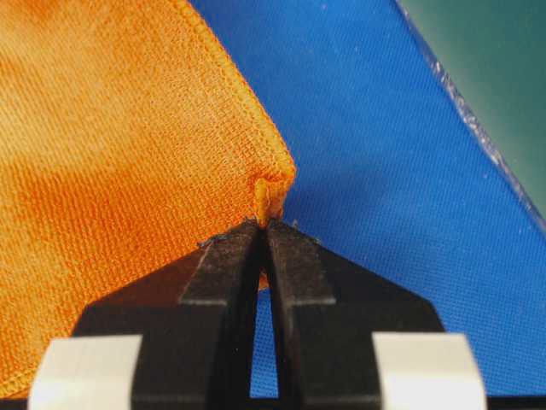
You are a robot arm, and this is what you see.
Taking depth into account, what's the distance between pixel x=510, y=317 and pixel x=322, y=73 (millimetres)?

~113 mm.

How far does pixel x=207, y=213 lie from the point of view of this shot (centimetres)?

~18.5 cm.

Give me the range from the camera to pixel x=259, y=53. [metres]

~0.225 m.

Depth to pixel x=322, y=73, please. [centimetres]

~22.0 cm.

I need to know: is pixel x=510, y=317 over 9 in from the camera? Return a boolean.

False

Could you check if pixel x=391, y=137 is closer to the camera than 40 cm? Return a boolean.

True

